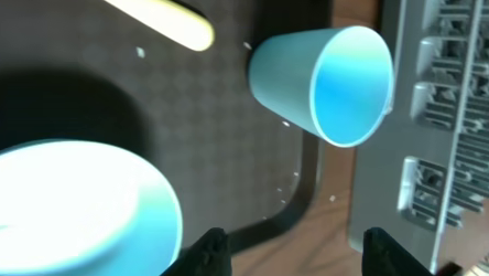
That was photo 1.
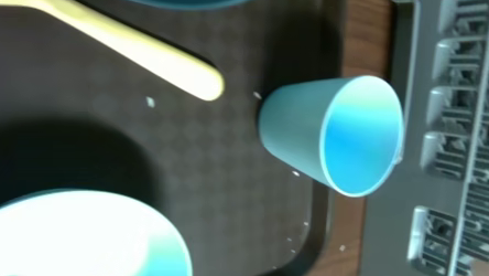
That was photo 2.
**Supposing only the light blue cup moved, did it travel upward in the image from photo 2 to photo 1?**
yes

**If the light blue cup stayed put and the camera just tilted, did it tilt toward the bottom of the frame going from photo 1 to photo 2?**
no

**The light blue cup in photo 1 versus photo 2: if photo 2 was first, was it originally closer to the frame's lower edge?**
yes

